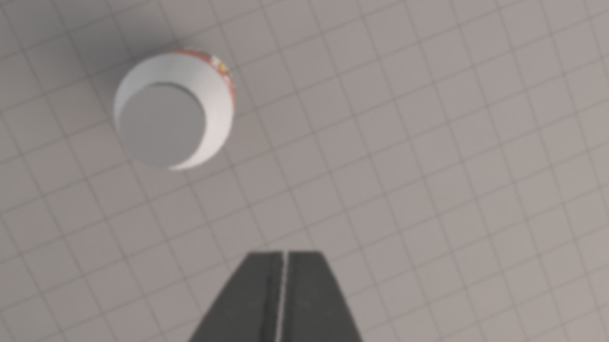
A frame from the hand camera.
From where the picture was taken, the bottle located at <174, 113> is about 10 inches away.
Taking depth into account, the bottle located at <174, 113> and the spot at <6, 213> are 7 inches apart.
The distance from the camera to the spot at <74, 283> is 16 inches.
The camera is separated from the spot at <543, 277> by 17 inches.
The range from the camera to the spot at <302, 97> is 15 inches.
